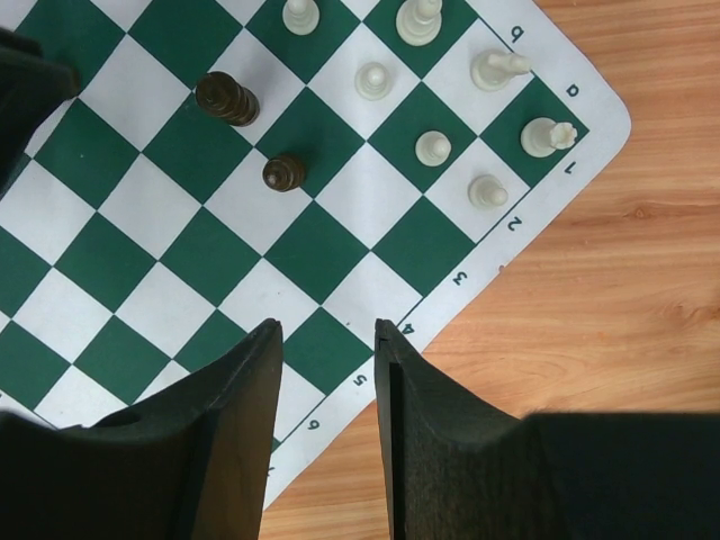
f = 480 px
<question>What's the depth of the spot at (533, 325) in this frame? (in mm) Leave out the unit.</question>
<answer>253</answer>
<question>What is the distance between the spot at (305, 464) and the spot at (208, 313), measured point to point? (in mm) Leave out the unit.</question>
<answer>99</answer>
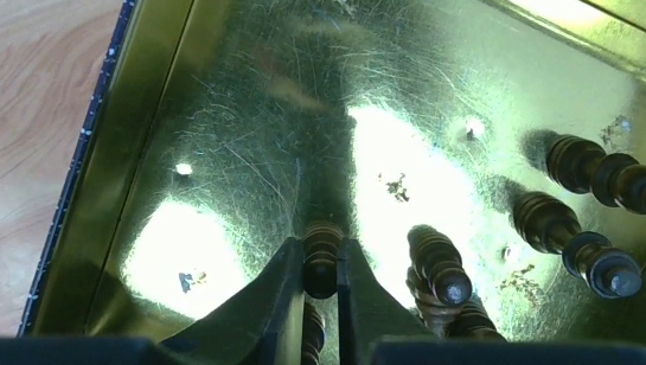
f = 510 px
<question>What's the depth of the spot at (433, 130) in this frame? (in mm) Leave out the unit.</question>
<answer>160</answer>
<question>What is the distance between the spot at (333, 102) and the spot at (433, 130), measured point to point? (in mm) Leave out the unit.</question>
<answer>33</answer>
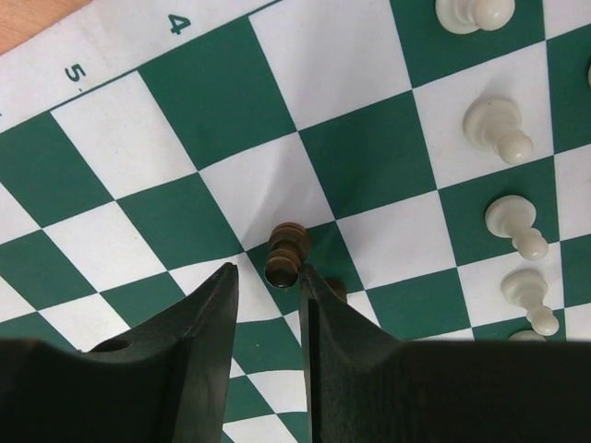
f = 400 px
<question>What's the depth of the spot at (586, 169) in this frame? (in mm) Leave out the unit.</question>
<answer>132</answer>
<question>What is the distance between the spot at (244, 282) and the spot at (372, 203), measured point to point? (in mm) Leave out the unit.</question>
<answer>63</answer>
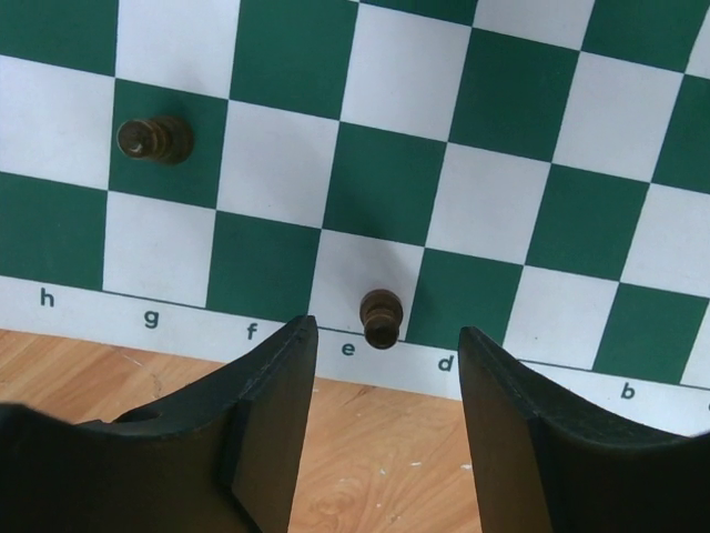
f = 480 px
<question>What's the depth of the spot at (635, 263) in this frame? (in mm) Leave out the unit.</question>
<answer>170</answer>
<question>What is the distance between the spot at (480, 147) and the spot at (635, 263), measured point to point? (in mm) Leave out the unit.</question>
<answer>73</answer>
